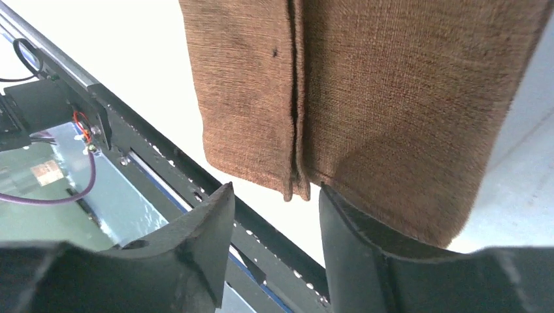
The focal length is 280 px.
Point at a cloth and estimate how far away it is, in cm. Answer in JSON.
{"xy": [357, 90], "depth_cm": 12.1}
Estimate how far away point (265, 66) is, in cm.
14.6
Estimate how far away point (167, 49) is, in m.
0.21
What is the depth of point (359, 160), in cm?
13.6
